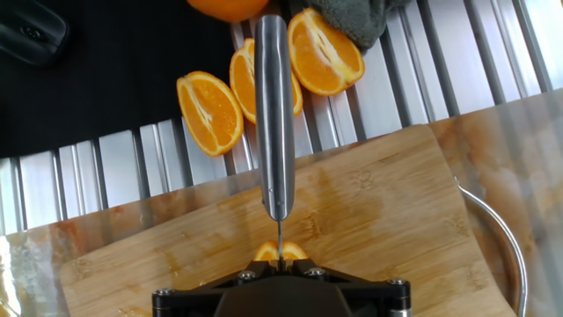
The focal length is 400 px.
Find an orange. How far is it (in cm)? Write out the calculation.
Location: (212, 113)
Edge pixels: (193, 72), (227, 149)
Span in the image = √((227 − 193)² + (149 − 72)²) = 84 px
Real span ≈ 7.3 cm
Depth = focal length × real span / span in the image = 400 × 7.3 / 84 = 34.8 cm
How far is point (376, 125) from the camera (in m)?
0.35
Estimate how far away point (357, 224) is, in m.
0.32
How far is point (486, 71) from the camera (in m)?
0.35
